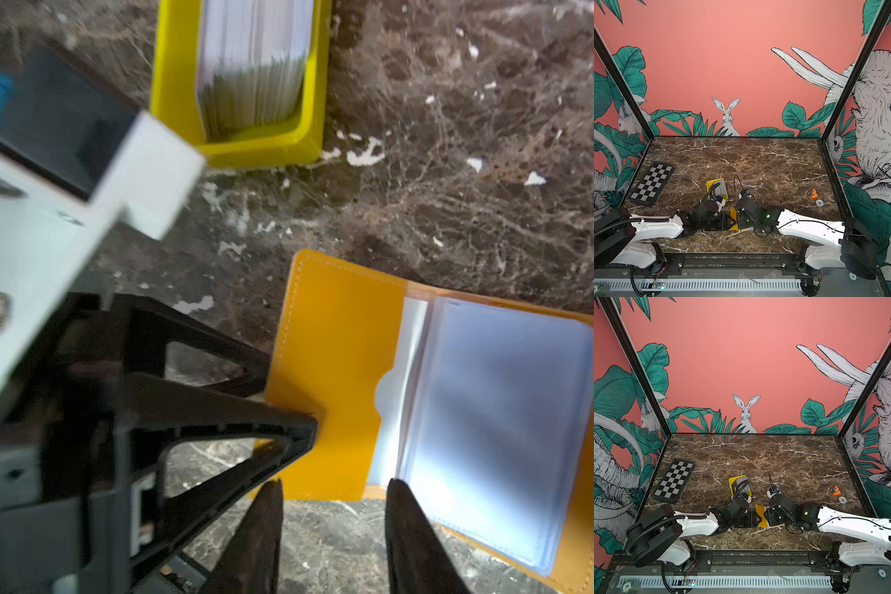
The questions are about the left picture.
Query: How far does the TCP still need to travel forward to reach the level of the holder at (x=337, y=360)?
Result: 2.4 inches
